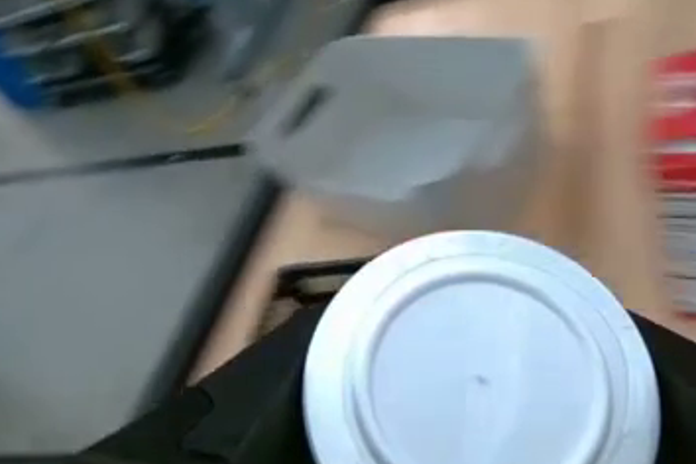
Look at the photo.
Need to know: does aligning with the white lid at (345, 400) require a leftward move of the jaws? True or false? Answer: True
